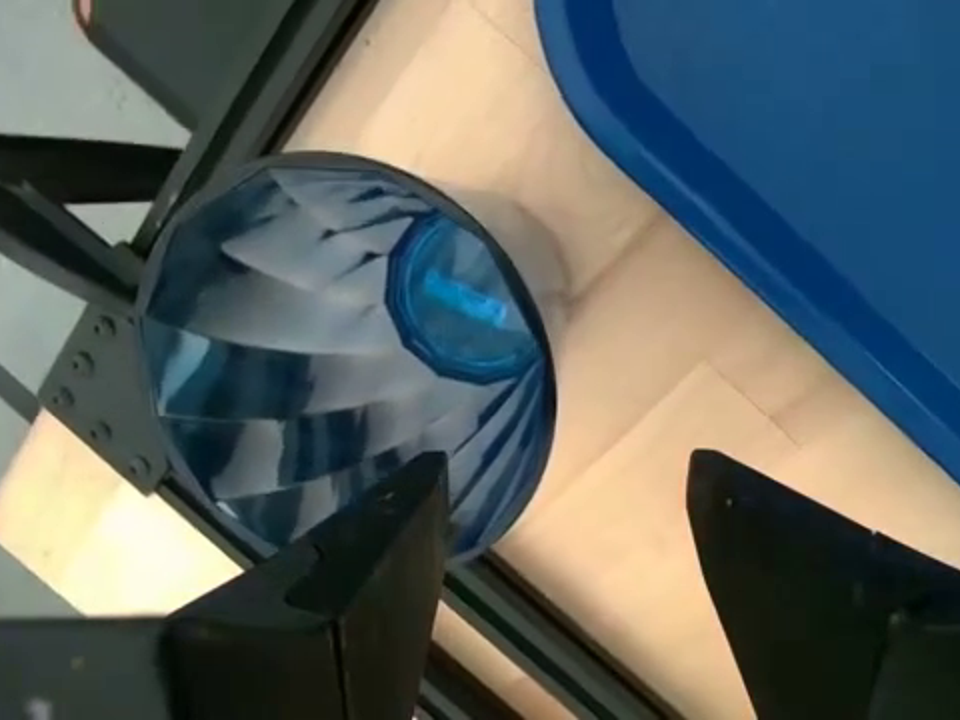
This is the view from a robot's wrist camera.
Q: In image terms, is the cup near (343, 351) left of the end effector?
A: Yes
Q: Forward distance along the tool axis, fingertips to the cup near (343, 351), in cm?
A: Approx. 9.9 centimeters
